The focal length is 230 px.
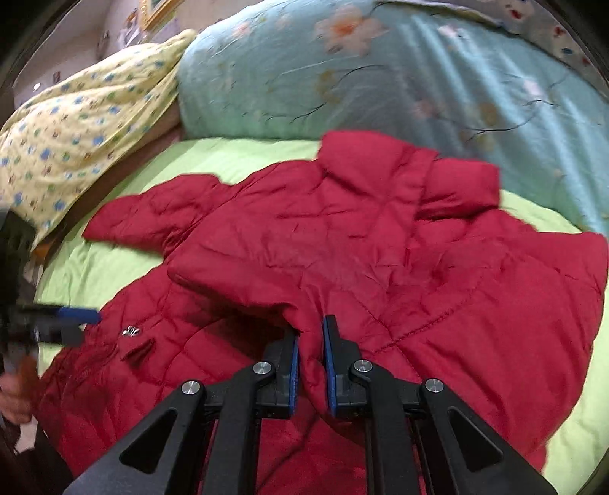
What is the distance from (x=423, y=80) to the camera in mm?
234

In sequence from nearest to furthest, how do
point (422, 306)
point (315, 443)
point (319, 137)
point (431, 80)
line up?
point (315, 443) < point (422, 306) < point (431, 80) < point (319, 137)

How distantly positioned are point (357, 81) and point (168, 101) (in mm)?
558

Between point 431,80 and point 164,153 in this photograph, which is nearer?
point 431,80

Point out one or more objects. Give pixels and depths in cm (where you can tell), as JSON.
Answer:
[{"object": "light blue floral quilt", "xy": [381, 84], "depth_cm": 27.3}, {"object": "yellow patterned pillow", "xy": [76, 126]}]

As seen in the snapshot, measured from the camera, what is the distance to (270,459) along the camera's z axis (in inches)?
4.10

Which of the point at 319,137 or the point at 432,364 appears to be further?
the point at 319,137

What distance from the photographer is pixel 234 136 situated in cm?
51.6

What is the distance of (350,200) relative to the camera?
26.7cm

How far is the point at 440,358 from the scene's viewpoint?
12.3 centimetres

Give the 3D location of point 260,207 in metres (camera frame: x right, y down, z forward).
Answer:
(-0.055, -0.059, 0.255)

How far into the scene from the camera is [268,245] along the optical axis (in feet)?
0.620

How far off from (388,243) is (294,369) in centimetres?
17.0

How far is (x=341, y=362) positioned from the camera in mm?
81

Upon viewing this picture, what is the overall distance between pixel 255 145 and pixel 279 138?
0.183ft

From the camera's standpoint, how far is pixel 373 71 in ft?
0.862

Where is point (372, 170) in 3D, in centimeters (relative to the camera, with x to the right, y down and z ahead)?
(8.1, -11.4, 27.4)

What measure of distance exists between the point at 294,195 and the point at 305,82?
24.3 cm
